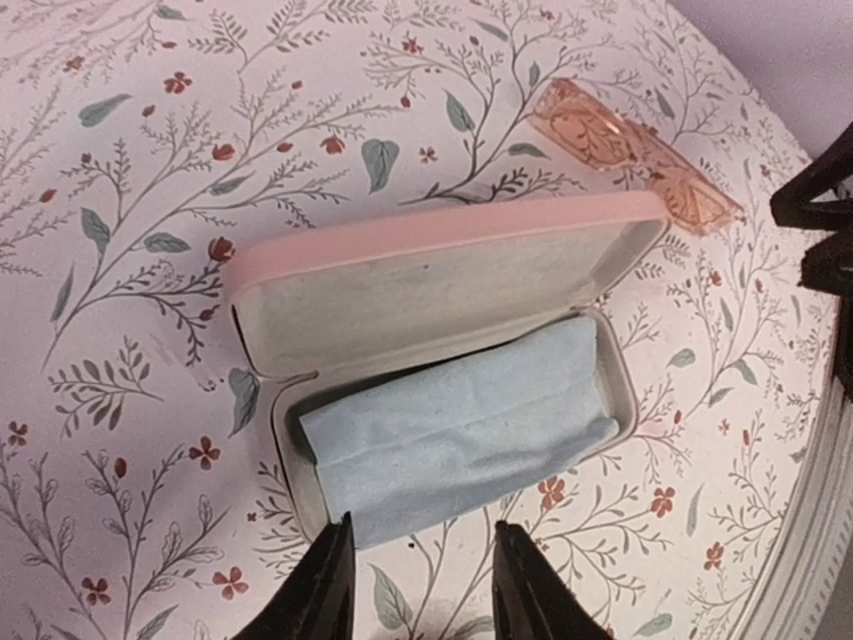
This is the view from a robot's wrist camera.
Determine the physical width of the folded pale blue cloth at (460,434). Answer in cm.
6.0 centimetres
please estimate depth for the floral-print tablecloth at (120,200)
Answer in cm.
18.0 centimetres
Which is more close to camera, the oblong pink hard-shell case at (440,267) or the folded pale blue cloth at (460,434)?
The oblong pink hard-shell case
